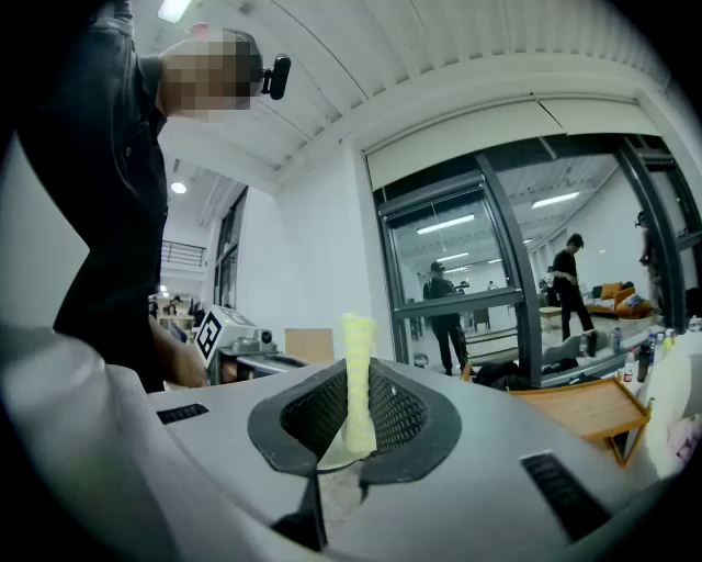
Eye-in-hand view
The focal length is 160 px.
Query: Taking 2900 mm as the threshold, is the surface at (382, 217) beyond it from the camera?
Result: No.
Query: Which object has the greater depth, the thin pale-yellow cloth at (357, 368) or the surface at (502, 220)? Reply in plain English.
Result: Comparing the thin pale-yellow cloth at (357, 368) with the surface at (502, 220), the object at greater depth is the surface at (502, 220).
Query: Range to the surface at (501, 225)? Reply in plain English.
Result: The distance between the lens and the surface at (501, 225) is 831 mm.
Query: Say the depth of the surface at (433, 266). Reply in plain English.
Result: By my estimate, the surface at (433, 266) is 1192 mm from the camera.
